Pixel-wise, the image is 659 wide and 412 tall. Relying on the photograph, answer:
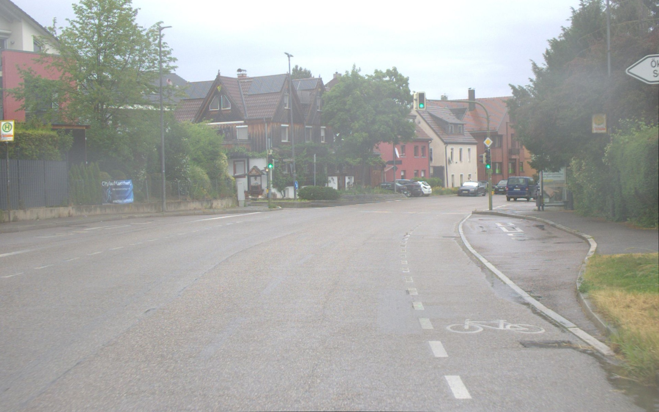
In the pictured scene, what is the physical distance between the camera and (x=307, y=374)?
31.3 ft

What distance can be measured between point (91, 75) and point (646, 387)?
44709 mm

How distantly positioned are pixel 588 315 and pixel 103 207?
35.4m

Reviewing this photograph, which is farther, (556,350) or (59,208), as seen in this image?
(59,208)

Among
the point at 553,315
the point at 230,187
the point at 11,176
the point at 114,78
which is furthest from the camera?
the point at 230,187

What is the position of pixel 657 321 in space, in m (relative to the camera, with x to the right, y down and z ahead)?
(3.23, 1.16, 11.52)

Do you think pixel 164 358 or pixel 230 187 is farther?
pixel 230 187

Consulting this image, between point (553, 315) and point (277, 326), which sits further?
point (553, 315)

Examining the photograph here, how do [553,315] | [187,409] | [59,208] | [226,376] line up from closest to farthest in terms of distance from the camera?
1. [187,409]
2. [226,376]
3. [553,315]
4. [59,208]

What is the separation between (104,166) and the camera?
47.7 meters

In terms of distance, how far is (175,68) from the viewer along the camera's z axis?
54703 mm

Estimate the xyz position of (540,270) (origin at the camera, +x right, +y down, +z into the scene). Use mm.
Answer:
(3671, 1181, 20258)

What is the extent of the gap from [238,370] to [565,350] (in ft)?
10.7

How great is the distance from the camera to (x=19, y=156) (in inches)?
1517

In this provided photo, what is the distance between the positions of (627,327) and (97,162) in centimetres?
4163

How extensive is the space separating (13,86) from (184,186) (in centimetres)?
1213

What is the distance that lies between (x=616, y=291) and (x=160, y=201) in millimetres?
39837

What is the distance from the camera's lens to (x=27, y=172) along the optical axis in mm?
39220

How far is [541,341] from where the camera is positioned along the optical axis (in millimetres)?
11777

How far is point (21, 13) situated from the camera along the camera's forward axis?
63.7 meters

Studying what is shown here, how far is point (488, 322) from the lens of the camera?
1338cm

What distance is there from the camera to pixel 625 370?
10.1 metres

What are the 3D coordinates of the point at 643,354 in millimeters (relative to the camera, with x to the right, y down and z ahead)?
(2521, 1209, 9391)
